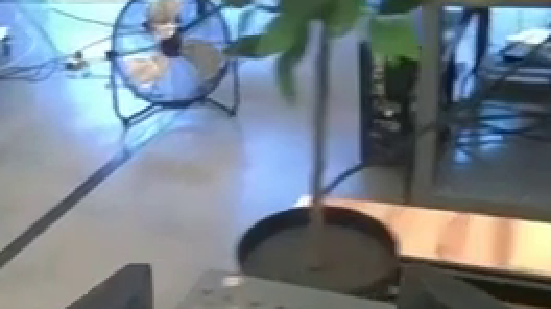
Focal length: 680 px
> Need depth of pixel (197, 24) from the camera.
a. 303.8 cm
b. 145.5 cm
a
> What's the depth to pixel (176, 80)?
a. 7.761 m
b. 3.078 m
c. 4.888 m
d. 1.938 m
b
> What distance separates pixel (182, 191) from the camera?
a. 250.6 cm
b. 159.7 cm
a
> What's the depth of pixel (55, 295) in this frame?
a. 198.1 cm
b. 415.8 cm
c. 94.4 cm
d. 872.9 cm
a
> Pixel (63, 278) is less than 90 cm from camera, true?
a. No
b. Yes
a
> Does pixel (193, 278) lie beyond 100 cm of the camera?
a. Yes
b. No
a
